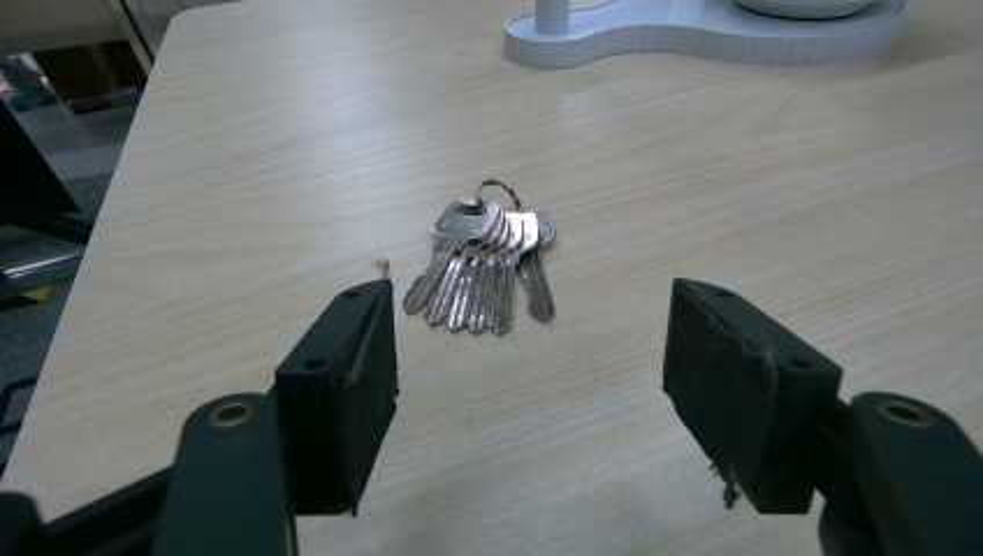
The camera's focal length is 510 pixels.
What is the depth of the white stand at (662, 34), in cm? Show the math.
Actual span ≈ 22.6 cm
Edges: (506, 34), (893, 34)
Span in pixels = 893 − 506 = 387 px
Depth = focal length × actual span / span in pixels = 510 × 22.6 / 387 = 29.8 cm
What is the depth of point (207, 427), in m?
0.06
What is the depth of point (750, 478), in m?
0.07
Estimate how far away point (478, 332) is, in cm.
15.9
